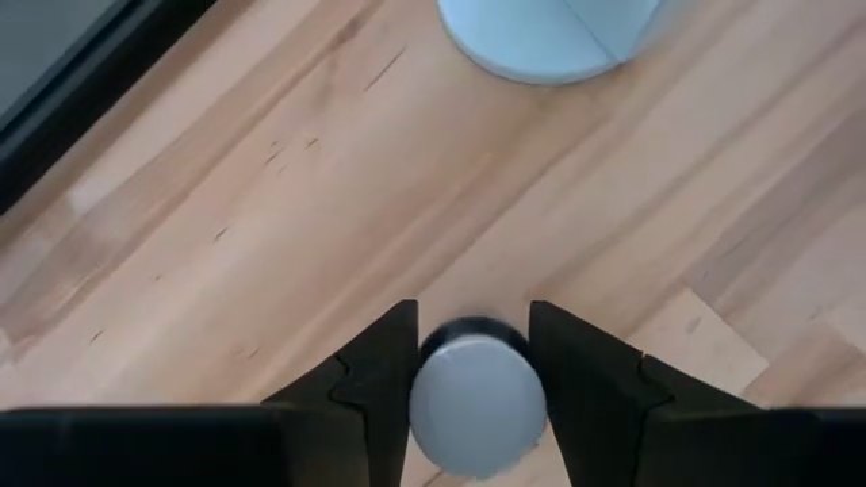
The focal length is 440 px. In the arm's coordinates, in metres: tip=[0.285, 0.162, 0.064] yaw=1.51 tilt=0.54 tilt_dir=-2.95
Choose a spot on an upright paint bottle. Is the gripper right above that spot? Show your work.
Upright paint bottle: at (476, 403)
Spot straight below the gripper: (477, 323)
Gap right in the image ≈ 0.002 m
Gap up in the image ≈ -0.016 m
Image right, in the arm's axes = (cos(yaw), sin(yaw)) = (cos(1.51), sin(1.51)) = (0.061, 0.998)
Image up, in the arm's axes = (-sin(yaw), cos(yaw)) = (-0.998, 0.061)
Move = gap right · image right + gap up · image up = 0.002 · (0.061, 0.998) + (-0.016) · (-0.998, 0.061) = (0.016, 0.001) m
New position = tip + move = (0.285, 0.162) + (0.016, 0.001) = (0.301, 0.163) m
Distance to move = √(0.016² + 0.001²) = 0.016 m
Lined up (within 0.02 m)? 0.016 < 0.02, so yes
